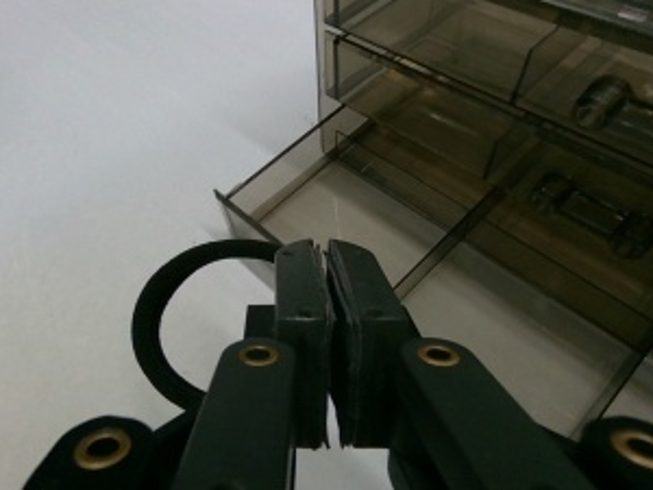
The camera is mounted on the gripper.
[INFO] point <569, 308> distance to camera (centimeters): 18.8
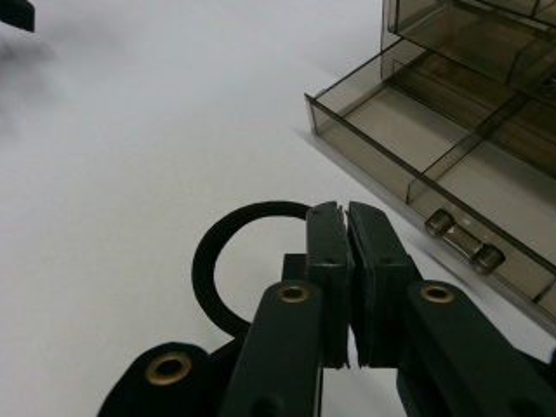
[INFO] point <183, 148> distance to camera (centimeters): 25.1
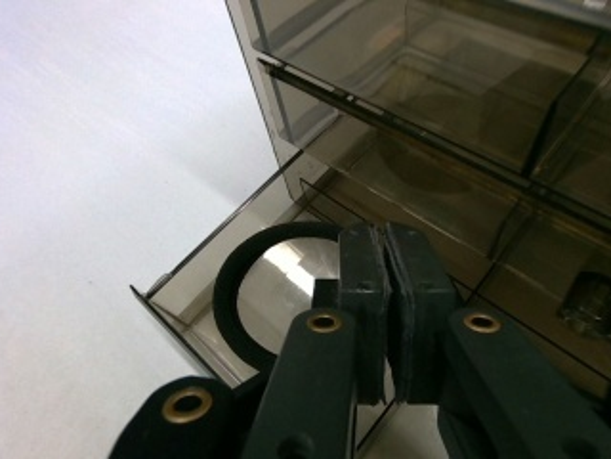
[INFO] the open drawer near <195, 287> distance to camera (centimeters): 14.3
